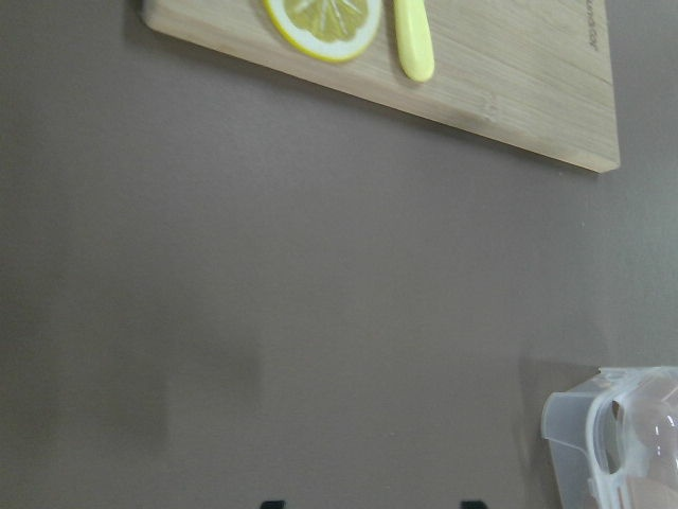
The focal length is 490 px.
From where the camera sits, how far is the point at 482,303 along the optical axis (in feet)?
0.95

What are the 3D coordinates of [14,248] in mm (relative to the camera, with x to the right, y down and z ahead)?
(-110, -3, 167)

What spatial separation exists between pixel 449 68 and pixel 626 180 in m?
0.22

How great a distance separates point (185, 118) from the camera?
20.5 centimetres

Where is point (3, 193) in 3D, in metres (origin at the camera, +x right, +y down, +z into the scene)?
(-0.114, -0.022, 0.167)

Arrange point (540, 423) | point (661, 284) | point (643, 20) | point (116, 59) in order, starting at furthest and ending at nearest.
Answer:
point (643, 20) > point (661, 284) > point (540, 423) > point (116, 59)

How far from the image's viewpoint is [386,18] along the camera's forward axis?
0.802ft

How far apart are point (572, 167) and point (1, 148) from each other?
34.5cm

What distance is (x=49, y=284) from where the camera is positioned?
0.17 metres

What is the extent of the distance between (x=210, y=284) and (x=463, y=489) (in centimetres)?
17.6

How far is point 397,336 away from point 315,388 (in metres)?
0.05

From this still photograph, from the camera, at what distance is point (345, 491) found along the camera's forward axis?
0.739 ft

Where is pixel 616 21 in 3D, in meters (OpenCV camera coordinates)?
(0.242, -0.206, 0.429)

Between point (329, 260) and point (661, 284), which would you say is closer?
point (329, 260)

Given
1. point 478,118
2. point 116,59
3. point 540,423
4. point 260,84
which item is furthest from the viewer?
point 540,423

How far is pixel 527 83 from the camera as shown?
311 mm

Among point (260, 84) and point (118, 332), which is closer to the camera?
point (118, 332)

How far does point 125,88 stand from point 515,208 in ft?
0.77

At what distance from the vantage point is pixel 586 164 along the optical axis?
0.36 metres

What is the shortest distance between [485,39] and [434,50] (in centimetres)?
4.7

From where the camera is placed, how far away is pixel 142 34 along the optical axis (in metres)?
0.20

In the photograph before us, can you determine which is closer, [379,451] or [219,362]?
[219,362]

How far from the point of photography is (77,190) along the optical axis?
0.18m
